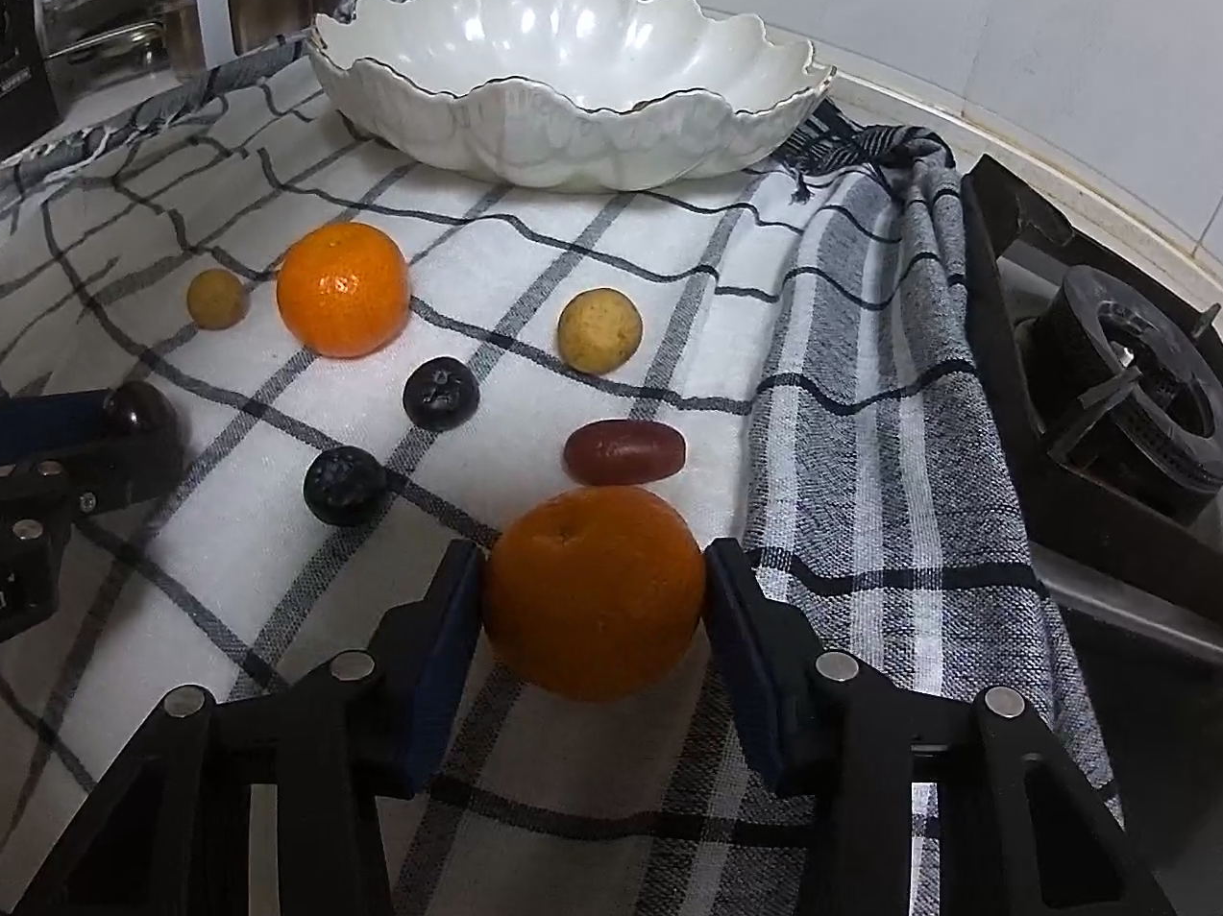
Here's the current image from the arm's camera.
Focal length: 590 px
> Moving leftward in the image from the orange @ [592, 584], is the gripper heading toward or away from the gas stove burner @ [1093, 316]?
away from
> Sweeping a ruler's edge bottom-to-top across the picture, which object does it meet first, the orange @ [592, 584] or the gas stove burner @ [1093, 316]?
the orange
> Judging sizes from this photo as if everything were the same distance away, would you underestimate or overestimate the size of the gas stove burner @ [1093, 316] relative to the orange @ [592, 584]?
underestimate
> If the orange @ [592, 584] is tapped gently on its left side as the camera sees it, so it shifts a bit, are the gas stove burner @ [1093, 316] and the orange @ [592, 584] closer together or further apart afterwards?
closer together
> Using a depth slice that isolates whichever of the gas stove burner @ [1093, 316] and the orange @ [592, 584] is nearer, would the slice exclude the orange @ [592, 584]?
no
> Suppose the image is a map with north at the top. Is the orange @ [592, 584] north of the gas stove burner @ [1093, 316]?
no
